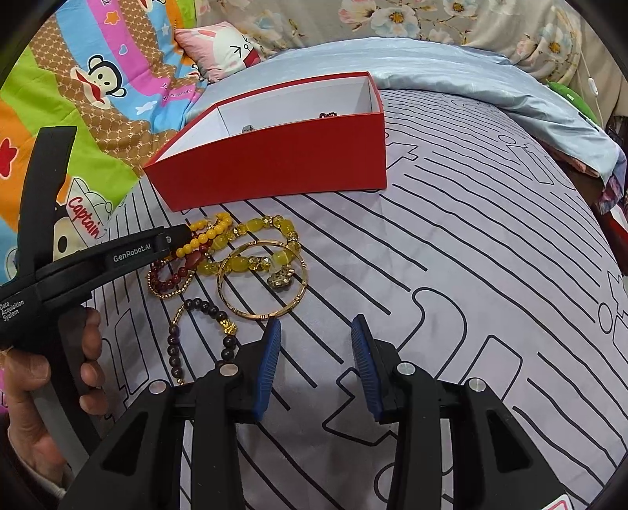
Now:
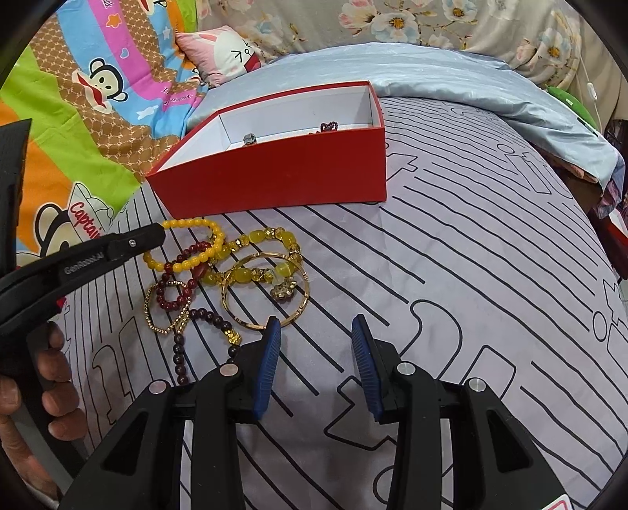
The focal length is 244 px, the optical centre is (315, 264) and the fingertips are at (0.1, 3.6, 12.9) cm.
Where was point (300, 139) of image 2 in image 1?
[299, 126]
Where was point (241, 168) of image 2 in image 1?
[239, 157]
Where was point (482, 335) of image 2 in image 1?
[487, 324]
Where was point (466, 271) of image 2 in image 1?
[470, 259]
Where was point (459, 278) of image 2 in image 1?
[463, 266]
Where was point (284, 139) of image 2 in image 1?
[283, 126]
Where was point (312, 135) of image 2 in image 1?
[311, 121]
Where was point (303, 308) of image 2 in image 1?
[301, 296]
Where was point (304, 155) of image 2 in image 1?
[303, 143]
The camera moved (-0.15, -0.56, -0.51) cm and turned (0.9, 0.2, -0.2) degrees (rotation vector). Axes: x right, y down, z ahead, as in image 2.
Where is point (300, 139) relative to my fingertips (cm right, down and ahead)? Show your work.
In image 1: (299, 126)
Lens distortion: too large to triangulate
Estimated depth ≈ 15.3 cm
Right of the camera ≈ -1.0 cm
Down from the camera ≈ -8.6 cm
Offset = (right, down, depth) - fingertips = (-1.0, -8.6, 15.3) - (0.1, 3.6, 12.9) = (-1.1, -12.2, 2.4) cm
Between the fingers? no
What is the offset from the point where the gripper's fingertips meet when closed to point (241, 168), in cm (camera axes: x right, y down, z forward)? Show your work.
In image 1: (239, 157)
Lens distortion: too large to triangulate
Estimated depth ≈ 17.9 cm
Right of the camera ≈ -6.0 cm
Down from the camera ≈ -7.7 cm
Offset = (right, down, depth) - fingertips = (-6.0, -7.7, 17.9) - (0.1, 3.6, 12.9) = (-6.1, -11.3, 5.0) cm
Between the fingers? no
